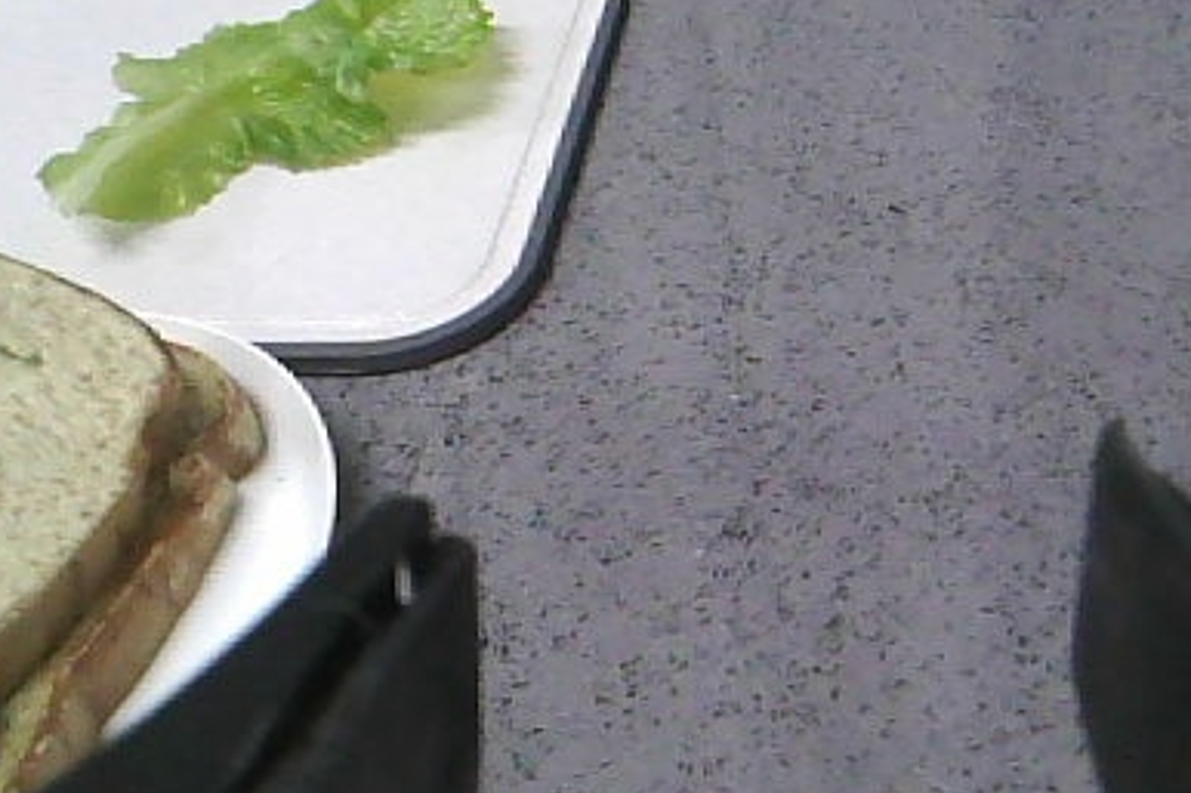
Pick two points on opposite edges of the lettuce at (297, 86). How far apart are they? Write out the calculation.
Real size ≈ 14.9 cm
Edges: (41, 178), (488, 19)
Apparent size = √((488 − 41)² + (178 − 19)²) = 474 px
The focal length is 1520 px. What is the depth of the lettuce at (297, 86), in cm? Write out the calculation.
Depth = focal length × real size ÷ apparent size = 1520 × 14.9 ÷ 474 = 47.8 cm
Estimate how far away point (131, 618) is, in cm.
33.2
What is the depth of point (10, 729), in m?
0.31
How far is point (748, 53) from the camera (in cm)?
54.5
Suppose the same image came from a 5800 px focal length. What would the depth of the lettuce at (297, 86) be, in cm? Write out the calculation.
Depth = focal length × real size ÷ apparent size = 5800 × 14.9 ÷ 474 = 182.3 cm
